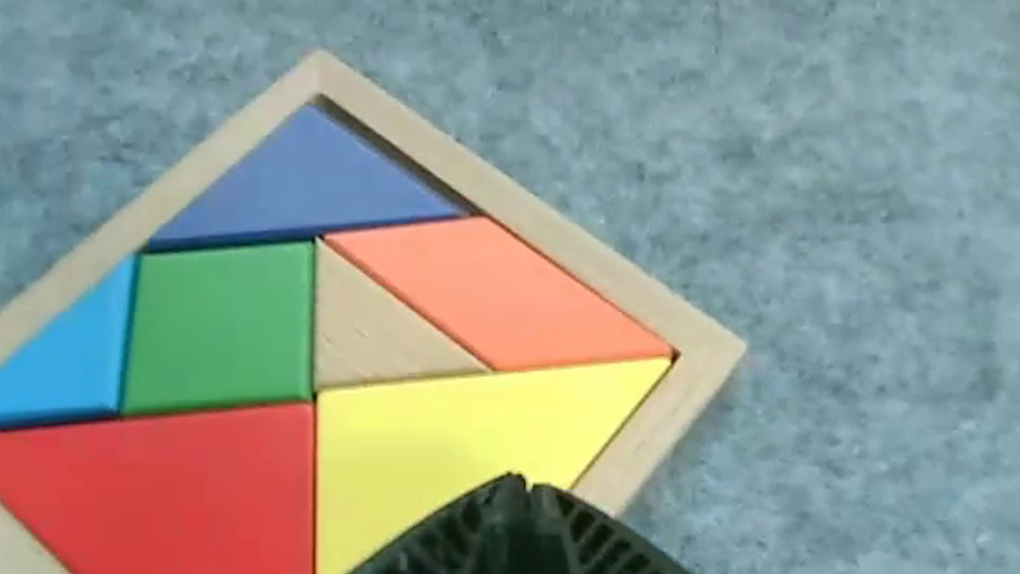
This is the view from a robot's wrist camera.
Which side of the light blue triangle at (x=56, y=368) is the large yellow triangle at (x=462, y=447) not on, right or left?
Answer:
Left.
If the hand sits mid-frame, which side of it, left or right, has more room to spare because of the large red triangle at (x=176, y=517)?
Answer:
Right.
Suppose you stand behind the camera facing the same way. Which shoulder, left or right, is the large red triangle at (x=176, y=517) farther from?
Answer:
Right.
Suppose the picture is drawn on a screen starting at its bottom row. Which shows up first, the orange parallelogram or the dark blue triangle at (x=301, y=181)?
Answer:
The orange parallelogram.
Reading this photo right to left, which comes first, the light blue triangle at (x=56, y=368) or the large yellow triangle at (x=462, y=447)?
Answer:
The large yellow triangle.
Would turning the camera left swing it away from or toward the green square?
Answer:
Toward.
